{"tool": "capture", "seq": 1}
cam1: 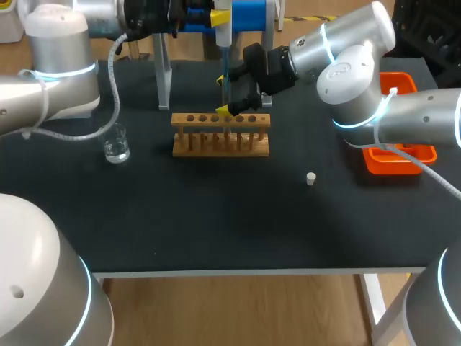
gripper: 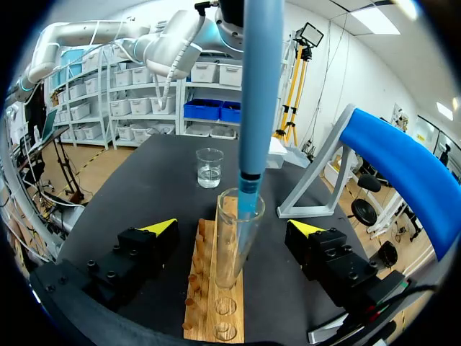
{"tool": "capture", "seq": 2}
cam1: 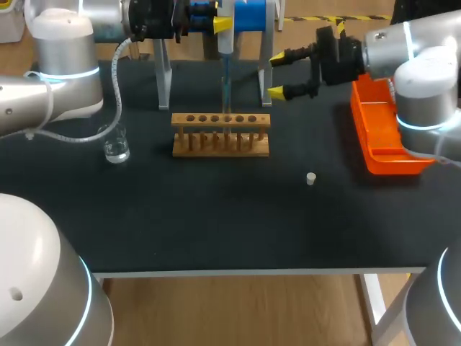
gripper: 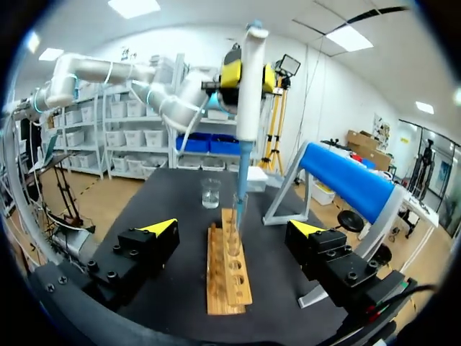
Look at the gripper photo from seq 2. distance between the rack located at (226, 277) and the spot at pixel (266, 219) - 0.27 metres.
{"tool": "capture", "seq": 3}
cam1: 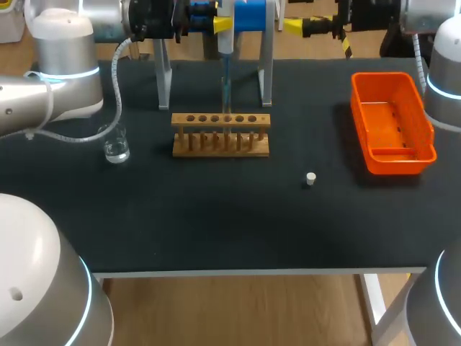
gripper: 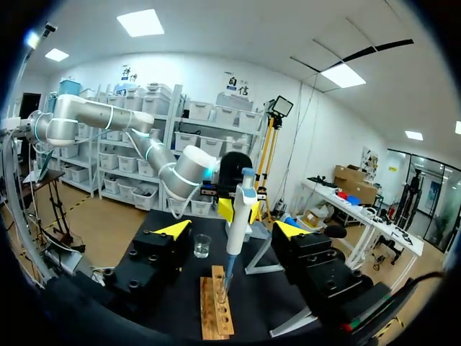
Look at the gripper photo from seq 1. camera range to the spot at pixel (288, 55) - 1.29 metres.
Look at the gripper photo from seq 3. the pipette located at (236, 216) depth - 0.21 metres.
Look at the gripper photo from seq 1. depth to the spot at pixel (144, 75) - 1.40 metres.
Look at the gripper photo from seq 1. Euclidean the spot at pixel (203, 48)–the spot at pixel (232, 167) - 0.34 metres.
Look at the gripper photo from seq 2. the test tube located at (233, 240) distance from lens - 0.23 metres.
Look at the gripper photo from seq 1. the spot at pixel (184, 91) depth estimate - 1.52 metres.
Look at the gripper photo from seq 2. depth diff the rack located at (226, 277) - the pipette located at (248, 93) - 0.05 metres.
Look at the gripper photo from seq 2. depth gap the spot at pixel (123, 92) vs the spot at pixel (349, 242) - 0.33 metres.
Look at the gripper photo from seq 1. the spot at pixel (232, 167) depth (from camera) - 0.47 metres.
